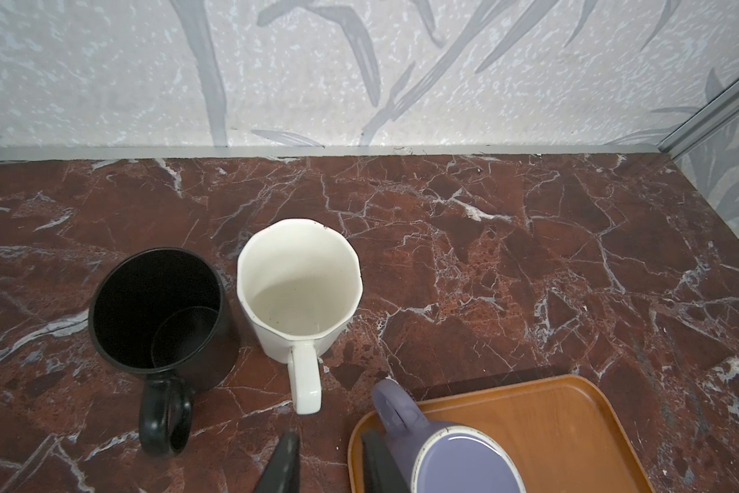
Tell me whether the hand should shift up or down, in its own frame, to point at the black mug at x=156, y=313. down
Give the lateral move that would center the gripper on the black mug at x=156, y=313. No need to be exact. 15 cm to the left
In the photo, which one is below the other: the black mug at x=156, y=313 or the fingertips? the fingertips
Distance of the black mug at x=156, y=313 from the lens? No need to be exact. 26 cm
